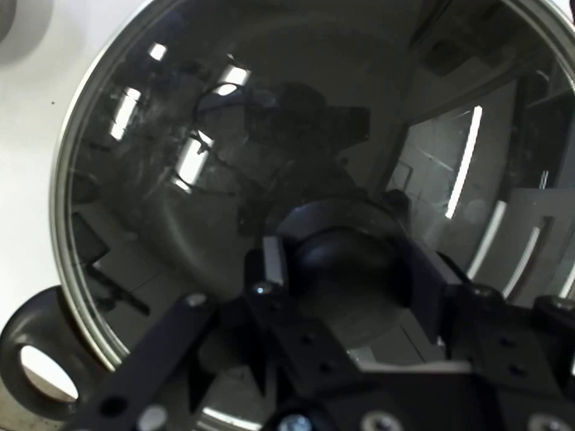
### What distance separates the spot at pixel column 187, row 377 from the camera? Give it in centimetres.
Approx. 9.6 cm.

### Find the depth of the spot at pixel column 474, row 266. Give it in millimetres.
Approx. 232 mm.

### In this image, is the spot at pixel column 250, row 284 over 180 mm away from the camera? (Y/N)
N.

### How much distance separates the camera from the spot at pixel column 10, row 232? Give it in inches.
Approx. 13.0 in.

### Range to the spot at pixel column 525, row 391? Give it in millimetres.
Approx. 83 mm.

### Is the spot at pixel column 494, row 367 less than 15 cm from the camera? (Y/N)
Y.

